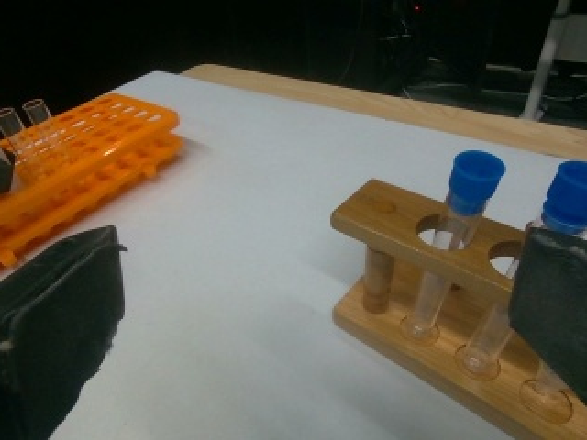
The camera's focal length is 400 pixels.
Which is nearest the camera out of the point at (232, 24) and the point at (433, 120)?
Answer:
point at (433, 120)
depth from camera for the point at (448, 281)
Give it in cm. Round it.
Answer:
17
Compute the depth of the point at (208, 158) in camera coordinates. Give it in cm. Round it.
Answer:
40
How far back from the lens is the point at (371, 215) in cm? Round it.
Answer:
18
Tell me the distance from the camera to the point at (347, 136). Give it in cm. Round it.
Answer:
41
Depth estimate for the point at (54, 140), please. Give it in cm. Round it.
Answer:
31
